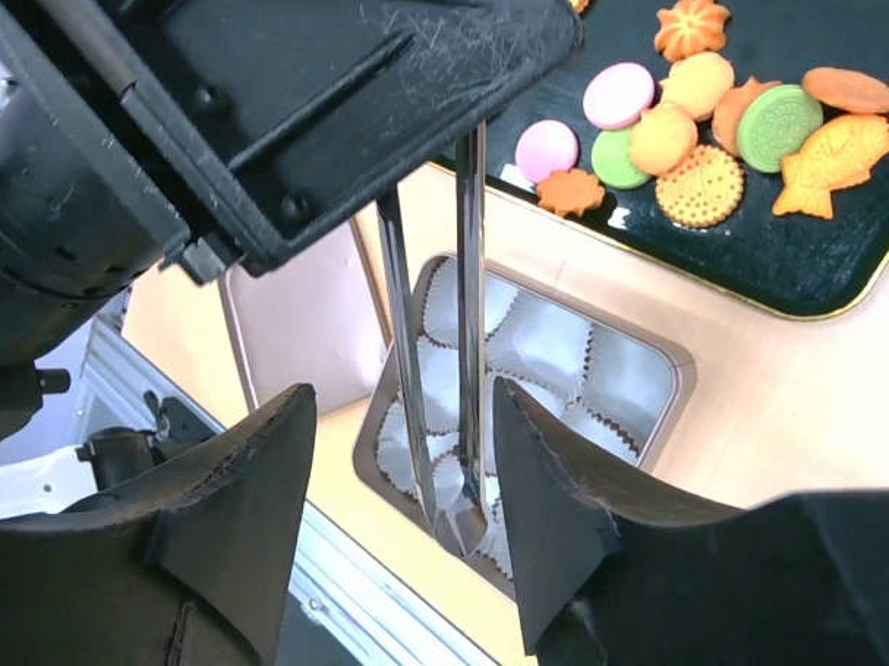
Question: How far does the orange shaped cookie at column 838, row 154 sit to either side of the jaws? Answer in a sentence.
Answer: With respect to the gripper tips, the lateral displacement of the orange shaped cookie at column 838, row 154 is 0.218 m to the right.

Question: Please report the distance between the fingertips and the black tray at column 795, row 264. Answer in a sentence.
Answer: Measured from the fingertips, the black tray at column 795, row 264 is 0.276 m away.

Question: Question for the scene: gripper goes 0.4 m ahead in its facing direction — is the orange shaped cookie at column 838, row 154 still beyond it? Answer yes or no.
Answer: No.

